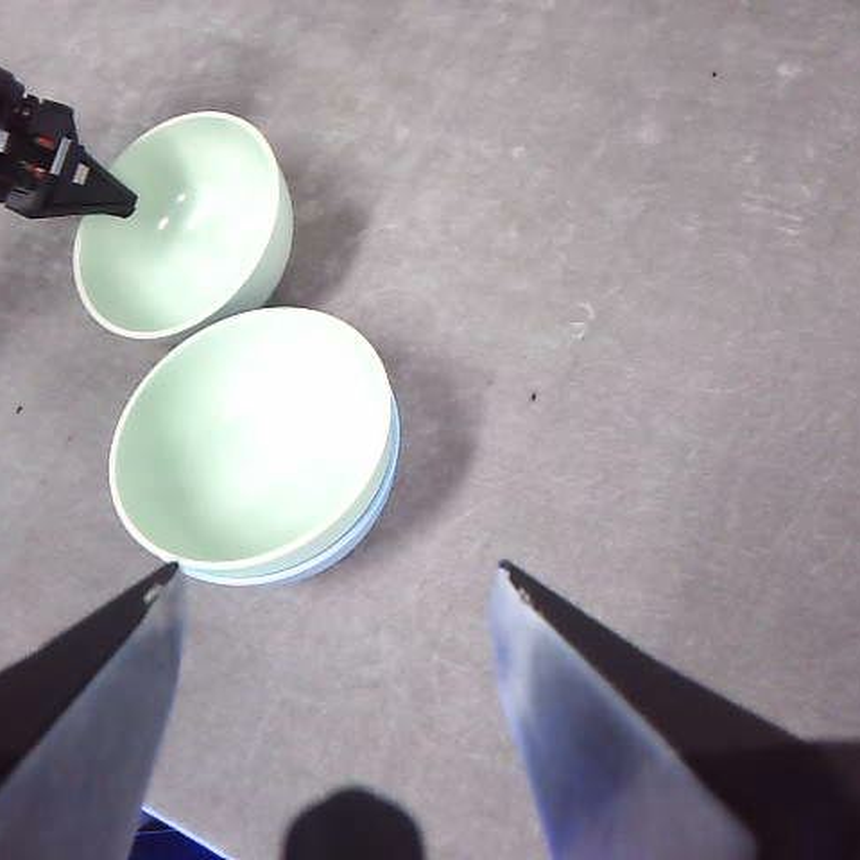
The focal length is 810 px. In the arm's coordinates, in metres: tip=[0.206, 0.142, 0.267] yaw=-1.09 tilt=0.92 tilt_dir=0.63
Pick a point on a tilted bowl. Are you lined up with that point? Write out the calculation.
Tilted bowl: pixel (192, 215)
Going straight down, the gripper lands at: (451, 807)
Error right in the image ≈ -0.138 m
Error up in the image ≈ 0.332 m
Image right, in the arm's axes = (cos(yaw), sin(yaw)) = (cos(-1.09), sin(-1.09)) = (0.462, -0.887)
Image up, in the arm's axes = (-sin(yaw), cos(yaw)) = (0.887, 0.462)
Move = error right × image right + error up × image up = -0.138 × (0.462, -0.887) + 0.332 × (0.887, 0.462) = (0.231, 0.276) m
New position = tip + move = (0.206, 0.142) + (0.231, 0.276) = (0.437, 0.418) m
Length of the move = √(0.231² + 0.276²) = 0.360 m
Lined up (within 0.02 m)? 0.360 ≥ 0.02, so no
